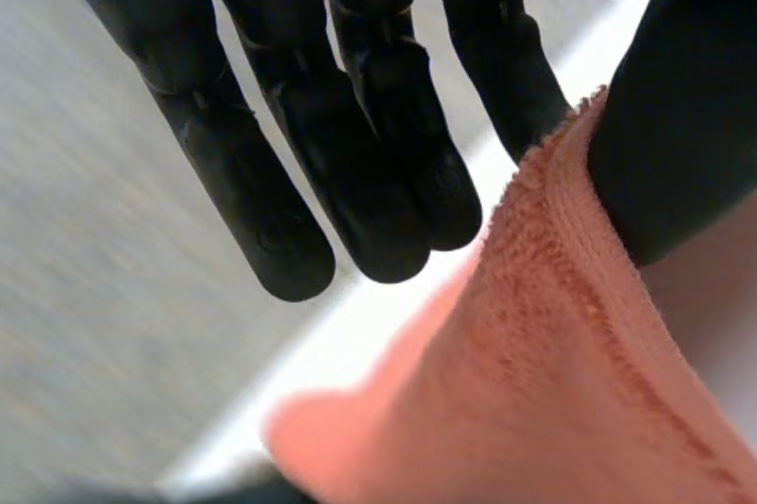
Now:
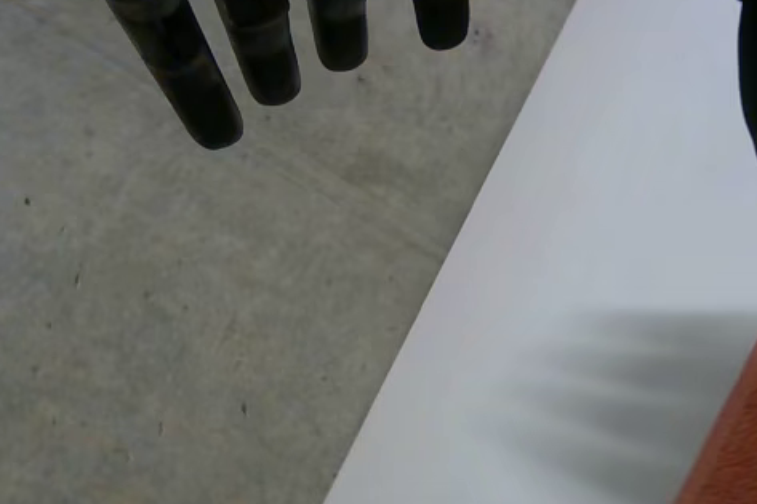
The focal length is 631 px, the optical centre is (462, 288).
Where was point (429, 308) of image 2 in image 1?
[329, 312]
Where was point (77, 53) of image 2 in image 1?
[97, 29]
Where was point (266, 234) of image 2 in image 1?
[210, 216]
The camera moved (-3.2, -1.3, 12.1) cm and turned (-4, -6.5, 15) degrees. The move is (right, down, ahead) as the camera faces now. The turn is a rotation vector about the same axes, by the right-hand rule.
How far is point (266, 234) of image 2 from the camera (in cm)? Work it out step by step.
In image 1: (210, 216)
Lens distortion: small
Without the rotation = (210, 216) rotated by (4, 6.5, -15) degrees = (272, 232)
Disparity in x = 272 − 266 = 6 px, too small to triangulate
Estimated depth ≈ 54.1 cm
